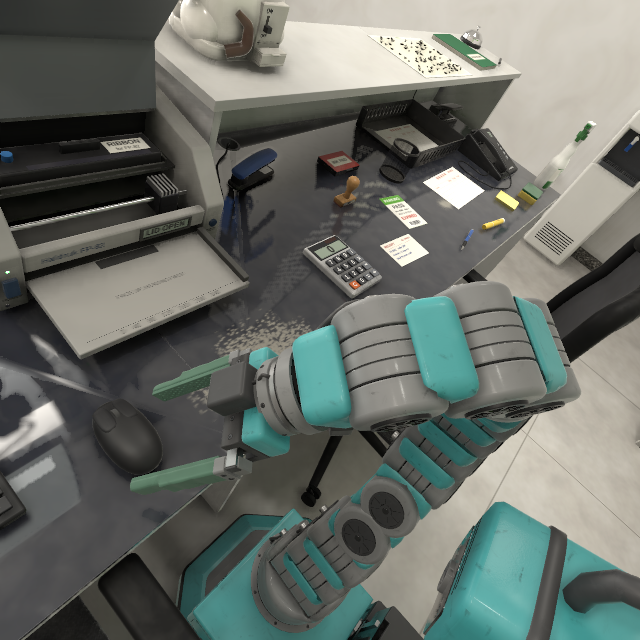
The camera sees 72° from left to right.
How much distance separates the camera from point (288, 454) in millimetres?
1471

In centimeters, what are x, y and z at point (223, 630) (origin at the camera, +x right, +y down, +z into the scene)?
(-17.6, 56.7, 80.7)

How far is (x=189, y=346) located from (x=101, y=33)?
18.19 inches

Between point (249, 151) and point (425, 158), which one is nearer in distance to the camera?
point (249, 151)

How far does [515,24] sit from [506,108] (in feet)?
1.654

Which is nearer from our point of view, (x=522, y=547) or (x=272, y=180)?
(x=522, y=547)

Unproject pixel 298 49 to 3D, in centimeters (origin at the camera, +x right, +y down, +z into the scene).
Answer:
(-4.7, -59.7, 97.6)

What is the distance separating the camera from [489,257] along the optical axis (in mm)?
2062

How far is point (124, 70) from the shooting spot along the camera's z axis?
0.679 meters

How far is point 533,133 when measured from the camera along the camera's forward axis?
3.122 metres

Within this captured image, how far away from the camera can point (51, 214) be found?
0.705 m

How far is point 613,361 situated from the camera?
8.433ft

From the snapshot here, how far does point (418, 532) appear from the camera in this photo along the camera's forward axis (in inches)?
57.66

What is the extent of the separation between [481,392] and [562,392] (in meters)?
0.090

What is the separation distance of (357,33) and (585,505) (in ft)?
6.301

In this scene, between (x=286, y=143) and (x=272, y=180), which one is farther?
(x=286, y=143)

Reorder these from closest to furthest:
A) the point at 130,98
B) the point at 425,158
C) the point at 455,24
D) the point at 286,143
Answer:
the point at 130,98
the point at 286,143
the point at 425,158
the point at 455,24

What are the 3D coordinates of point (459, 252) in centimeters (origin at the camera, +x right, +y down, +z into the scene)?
(37.5, -18.2, 119.1)

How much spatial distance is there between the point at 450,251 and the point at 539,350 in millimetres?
907

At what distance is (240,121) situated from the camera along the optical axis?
1157 mm

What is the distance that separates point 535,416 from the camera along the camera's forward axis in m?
2.030

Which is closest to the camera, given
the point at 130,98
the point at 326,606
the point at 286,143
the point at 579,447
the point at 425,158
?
the point at 130,98

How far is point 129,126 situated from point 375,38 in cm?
82.6
